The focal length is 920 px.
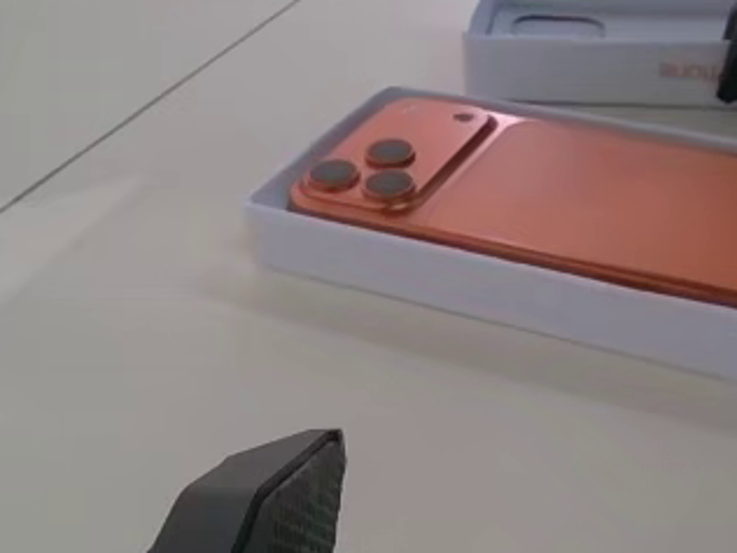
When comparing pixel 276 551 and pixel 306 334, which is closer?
pixel 276 551

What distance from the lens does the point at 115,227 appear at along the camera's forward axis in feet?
1.10

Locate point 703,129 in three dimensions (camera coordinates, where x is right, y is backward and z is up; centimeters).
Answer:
(13.1, -35.4, 5.8)

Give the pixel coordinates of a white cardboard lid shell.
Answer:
(696, 38)

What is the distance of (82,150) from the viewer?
0.39 meters

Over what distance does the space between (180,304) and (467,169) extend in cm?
9.7

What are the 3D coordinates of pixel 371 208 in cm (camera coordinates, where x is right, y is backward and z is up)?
(0.2, -27.6, 1.9)

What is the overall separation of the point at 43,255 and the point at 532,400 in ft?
0.58

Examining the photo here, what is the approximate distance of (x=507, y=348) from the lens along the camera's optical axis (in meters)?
0.26

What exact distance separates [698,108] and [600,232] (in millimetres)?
144

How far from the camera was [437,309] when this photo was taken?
275 millimetres

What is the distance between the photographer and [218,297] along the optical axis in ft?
0.97

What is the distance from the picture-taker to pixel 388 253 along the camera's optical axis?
0.882 ft

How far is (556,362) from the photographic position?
249 millimetres

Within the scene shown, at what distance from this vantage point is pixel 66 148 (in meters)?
0.39

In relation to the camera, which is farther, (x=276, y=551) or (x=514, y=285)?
(x=514, y=285)

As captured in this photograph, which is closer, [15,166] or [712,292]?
[712,292]

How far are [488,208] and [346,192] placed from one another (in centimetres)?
4.4
